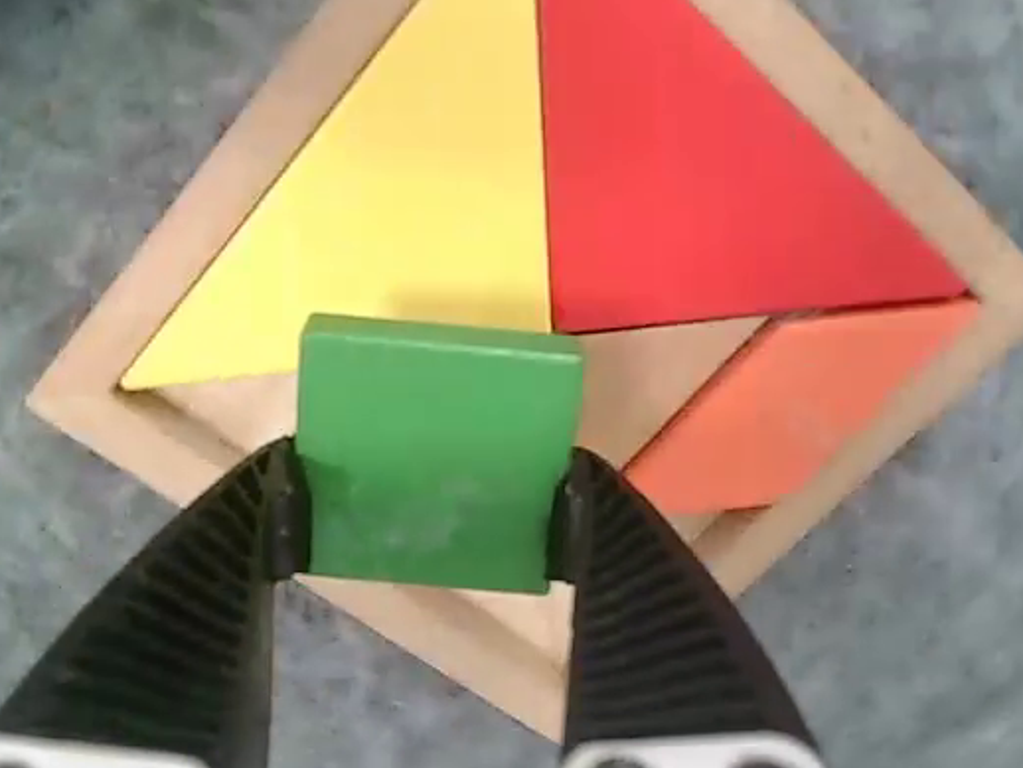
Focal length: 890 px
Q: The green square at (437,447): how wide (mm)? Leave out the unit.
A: 38
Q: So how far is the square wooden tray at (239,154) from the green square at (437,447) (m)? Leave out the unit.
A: 0.057
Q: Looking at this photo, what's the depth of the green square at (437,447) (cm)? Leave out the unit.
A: 12.4
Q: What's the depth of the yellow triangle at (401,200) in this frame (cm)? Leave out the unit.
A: 14.6
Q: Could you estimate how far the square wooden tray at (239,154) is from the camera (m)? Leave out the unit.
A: 0.142
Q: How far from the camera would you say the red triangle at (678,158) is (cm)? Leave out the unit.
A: 14.8
